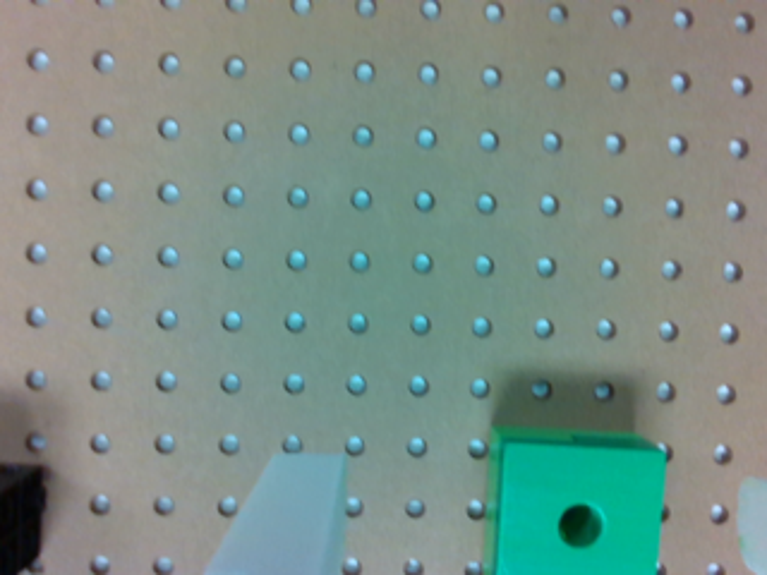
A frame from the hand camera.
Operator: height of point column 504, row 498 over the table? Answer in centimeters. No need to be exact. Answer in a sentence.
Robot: Its height is 3 cm.
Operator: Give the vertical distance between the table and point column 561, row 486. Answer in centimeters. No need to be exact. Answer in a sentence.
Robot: It's 3 cm up.
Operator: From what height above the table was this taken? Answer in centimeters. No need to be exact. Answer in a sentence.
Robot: The camera is at 30 cm.
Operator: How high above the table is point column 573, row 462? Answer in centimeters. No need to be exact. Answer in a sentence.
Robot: It's 3 cm up.
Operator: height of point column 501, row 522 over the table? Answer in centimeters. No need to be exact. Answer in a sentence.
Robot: It's 3 cm up.
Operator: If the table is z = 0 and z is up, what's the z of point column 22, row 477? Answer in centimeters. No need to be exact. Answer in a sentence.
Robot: It's 2 cm up.
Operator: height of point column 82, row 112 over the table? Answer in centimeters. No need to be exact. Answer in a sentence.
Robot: Its height is 0 cm.
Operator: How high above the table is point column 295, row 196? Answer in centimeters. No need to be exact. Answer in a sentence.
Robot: Its height is 0 cm.
